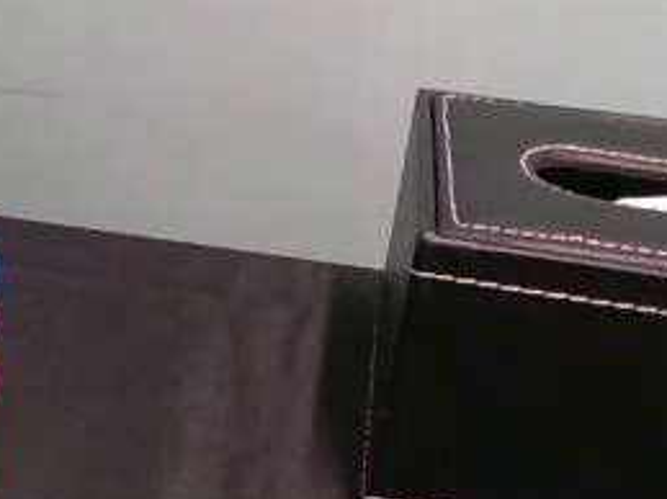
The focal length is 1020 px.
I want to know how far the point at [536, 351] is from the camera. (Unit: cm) 26.8 centimetres
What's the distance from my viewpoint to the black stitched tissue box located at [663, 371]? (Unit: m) 0.269 metres
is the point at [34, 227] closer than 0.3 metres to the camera No
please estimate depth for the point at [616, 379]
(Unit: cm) 27.0 centimetres
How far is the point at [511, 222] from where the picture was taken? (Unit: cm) 27.1 centimetres
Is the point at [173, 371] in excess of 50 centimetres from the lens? No
